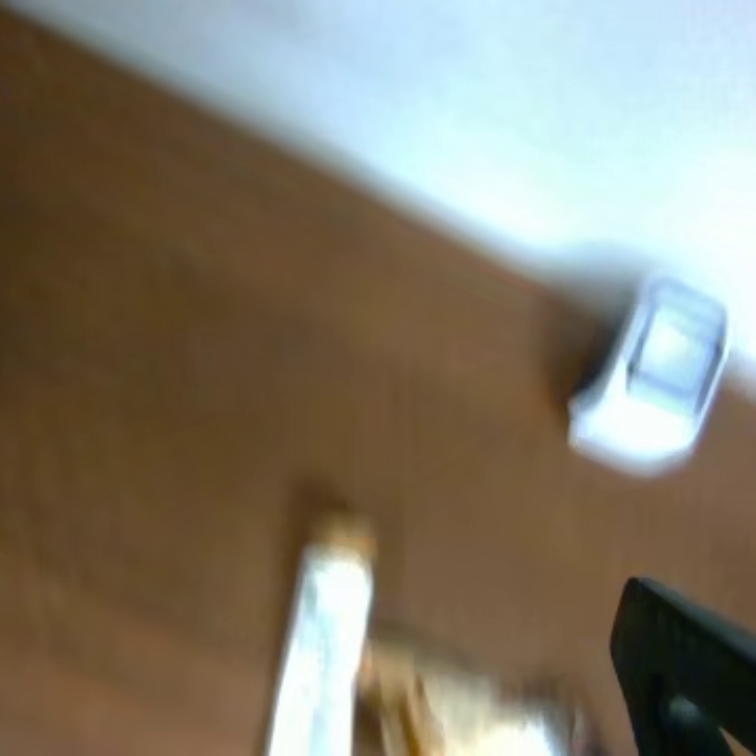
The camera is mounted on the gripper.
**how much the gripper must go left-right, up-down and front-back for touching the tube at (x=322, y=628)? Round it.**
To get to the tube at (x=322, y=628): 3 centimetres right, 28 centimetres down and 26 centimetres forward.

